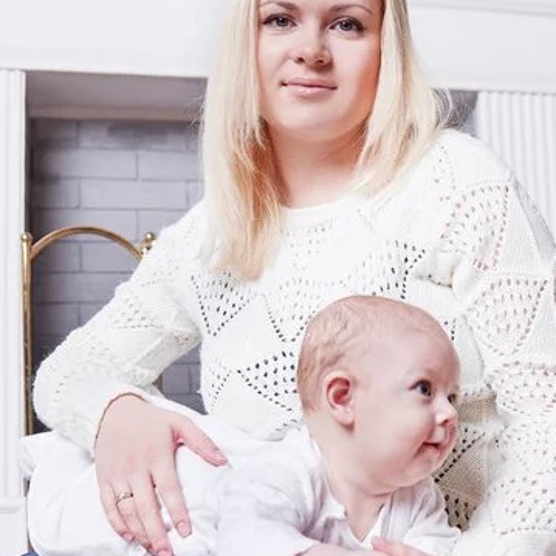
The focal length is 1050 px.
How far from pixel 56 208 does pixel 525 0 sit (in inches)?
47.8

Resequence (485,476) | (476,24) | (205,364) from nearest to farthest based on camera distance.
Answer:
(485,476) → (205,364) → (476,24)

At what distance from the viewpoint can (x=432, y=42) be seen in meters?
2.46

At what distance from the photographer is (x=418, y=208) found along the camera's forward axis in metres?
1.13

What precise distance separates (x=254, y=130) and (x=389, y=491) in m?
0.50

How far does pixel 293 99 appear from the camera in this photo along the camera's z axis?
1177 mm

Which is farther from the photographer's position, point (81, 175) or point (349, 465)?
point (81, 175)

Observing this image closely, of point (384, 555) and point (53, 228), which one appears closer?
point (384, 555)

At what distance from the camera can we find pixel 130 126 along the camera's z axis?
8.58 feet

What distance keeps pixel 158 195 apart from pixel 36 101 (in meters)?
0.36

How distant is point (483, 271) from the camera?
1.08 metres

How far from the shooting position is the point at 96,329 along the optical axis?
4.28 feet

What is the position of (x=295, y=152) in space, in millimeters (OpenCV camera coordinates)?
(21, -149, 1261)

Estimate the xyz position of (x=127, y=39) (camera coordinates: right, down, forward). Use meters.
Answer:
(-0.33, -0.52, 2.34)

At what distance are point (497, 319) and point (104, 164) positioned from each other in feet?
5.52

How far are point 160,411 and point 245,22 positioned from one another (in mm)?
457

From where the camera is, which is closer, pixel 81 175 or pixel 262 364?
pixel 262 364

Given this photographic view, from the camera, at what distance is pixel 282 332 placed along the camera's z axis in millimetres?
1153

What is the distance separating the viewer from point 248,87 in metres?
1.23

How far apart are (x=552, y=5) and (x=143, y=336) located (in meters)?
1.62

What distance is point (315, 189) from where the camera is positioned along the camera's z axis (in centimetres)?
124

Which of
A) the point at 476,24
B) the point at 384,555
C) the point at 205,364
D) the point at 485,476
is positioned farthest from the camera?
the point at 476,24

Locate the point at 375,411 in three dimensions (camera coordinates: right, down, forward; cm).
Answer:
(9, 12, 91)
